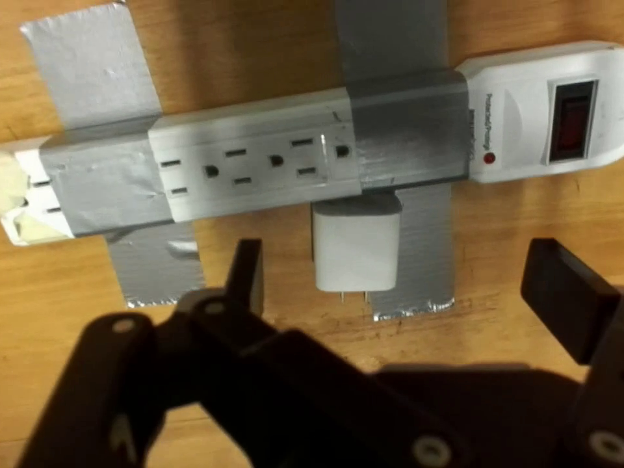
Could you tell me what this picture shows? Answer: A white power strip is taped to a wooden surface with a small white plug-in adaptor just below it, and dark gripper parts are in the foreground.
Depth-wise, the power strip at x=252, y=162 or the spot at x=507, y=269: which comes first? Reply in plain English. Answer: the power strip at x=252, y=162
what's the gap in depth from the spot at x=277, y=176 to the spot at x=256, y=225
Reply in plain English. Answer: 42 millimetres more distance.
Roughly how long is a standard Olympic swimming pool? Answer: An Olympic swimming pool is 50 metres long.
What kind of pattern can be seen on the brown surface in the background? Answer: Wood grain
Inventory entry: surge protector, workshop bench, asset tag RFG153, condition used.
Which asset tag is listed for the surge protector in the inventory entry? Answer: RFG153
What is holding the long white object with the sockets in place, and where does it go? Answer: Two pieces of silver tape run across the top of it and onto the surface on either side.
